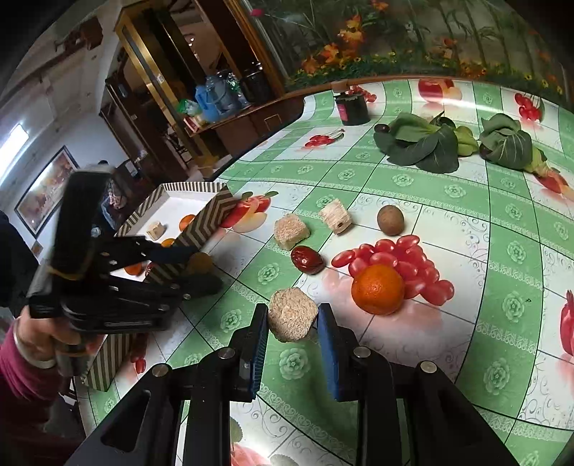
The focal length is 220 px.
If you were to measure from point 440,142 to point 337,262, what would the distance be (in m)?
0.193

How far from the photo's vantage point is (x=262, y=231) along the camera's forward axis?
238mm

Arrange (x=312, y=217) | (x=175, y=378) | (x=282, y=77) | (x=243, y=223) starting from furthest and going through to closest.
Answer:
(x=282, y=77)
(x=243, y=223)
(x=312, y=217)
(x=175, y=378)

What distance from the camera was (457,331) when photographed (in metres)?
0.101

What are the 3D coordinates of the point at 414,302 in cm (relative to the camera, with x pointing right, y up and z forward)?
(8.3, -3.1, 12.6)

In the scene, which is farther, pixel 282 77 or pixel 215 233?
pixel 282 77

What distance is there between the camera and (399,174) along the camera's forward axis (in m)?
0.211

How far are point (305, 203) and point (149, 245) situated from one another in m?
0.177

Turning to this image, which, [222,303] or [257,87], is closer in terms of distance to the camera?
[222,303]

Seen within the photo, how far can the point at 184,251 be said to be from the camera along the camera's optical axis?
219 millimetres

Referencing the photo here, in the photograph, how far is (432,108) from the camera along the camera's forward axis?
0.283 meters

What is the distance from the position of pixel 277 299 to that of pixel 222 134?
1.719 meters

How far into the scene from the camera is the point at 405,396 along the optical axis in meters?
0.062

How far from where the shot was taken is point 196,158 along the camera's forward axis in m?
2.058

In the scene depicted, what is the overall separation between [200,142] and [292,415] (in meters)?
2.222

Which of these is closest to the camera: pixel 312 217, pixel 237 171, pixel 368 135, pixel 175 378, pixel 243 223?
pixel 175 378

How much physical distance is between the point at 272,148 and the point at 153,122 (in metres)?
3.805

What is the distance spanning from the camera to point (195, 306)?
0.662 feet

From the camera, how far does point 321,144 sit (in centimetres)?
33.5

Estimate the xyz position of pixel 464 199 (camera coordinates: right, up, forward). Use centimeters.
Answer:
(16.5, 5.2, 15.5)

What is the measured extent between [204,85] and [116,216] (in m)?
2.327

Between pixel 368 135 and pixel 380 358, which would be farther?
pixel 368 135

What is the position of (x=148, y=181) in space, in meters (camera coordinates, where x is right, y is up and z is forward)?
(-2.102, 1.099, 2.707)
